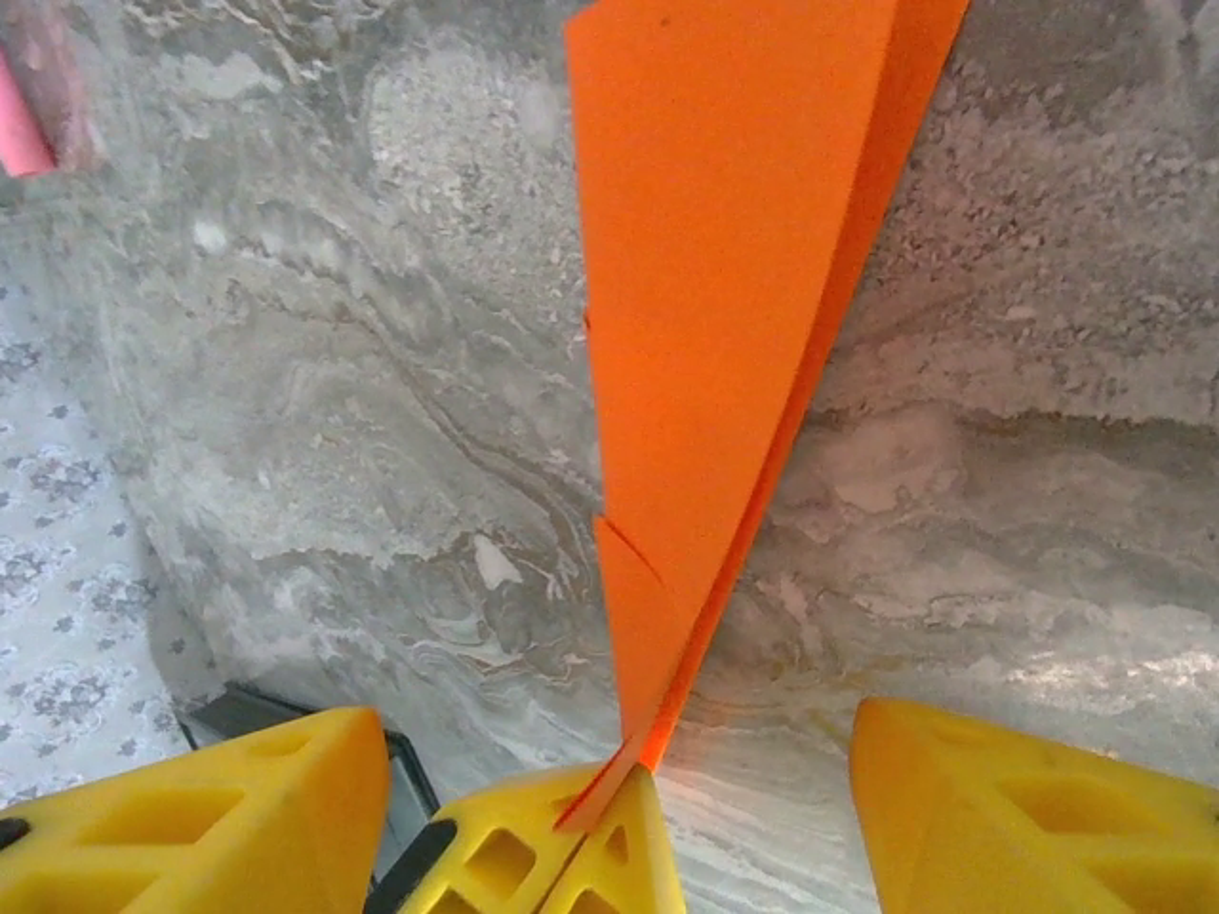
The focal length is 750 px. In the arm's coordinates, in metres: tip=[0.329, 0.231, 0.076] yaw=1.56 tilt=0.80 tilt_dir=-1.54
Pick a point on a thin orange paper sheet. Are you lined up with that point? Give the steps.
Thin orange paper sheet: pixel (747, 132)
Where the gripper would land, going straight down: (858, 551)
Offset right in the image ≈ -0.026 m
Offset up in the image ≈ 0.067 m
Image right, in the arm's axes = (cos(yaw), sin(yaw)) = (cos(1.56), sin(1.56)) = (0.011, 1.000)
Image up, in the arm's axes = (-sin(yaw), cos(yaw)) = (-1.000, 0.011)
Move = offset right * image right + offset up * image up = -0.026 * (0.011, 1.000) + 0.067 * (-1.000, 0.011) = (-0.067, -0.025) m
New position = tip + move = (0.329, 0.231) + (-0.067, -0.025) = (0.262, 0.206) m
Length of the move = sqrt((-0.067)^2 + (-0.025)^2) = 0.072 m
Lined up (within 0.02 m)? 0.072 >= 0.02, so no
